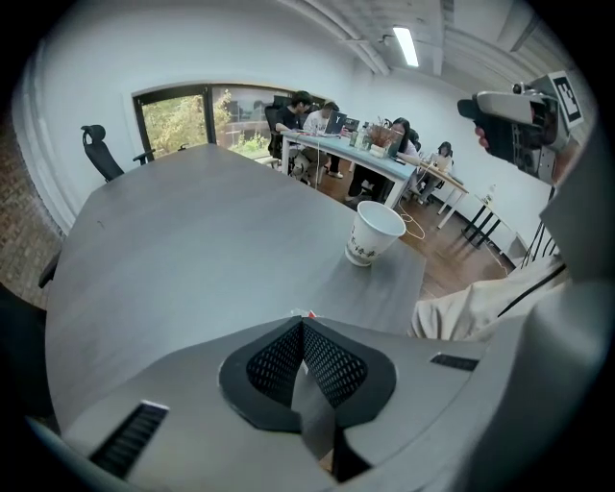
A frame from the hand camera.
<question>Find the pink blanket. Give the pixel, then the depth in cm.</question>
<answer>no pink blanket visible</answer>
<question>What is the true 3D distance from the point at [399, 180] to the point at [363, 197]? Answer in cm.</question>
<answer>128.4</answer>
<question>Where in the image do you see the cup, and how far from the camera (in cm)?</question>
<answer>[374, 233], 18.5 centimetres</answer>
